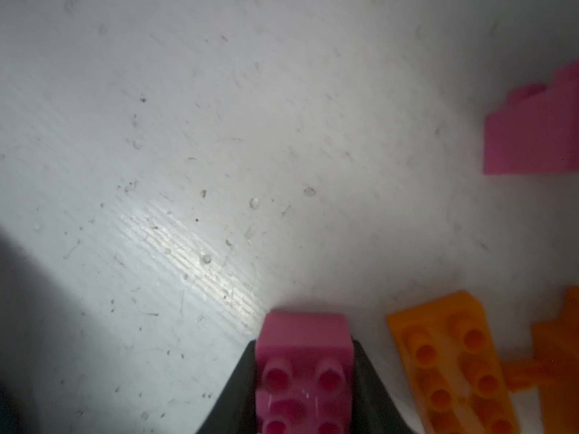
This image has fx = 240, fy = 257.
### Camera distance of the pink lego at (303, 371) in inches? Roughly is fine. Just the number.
3

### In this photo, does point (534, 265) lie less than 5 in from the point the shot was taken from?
Yes

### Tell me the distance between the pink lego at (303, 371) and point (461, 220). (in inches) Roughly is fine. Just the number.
3

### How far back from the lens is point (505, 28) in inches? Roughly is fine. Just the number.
3

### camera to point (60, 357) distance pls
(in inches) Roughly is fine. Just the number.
5

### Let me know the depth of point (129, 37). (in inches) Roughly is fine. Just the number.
4

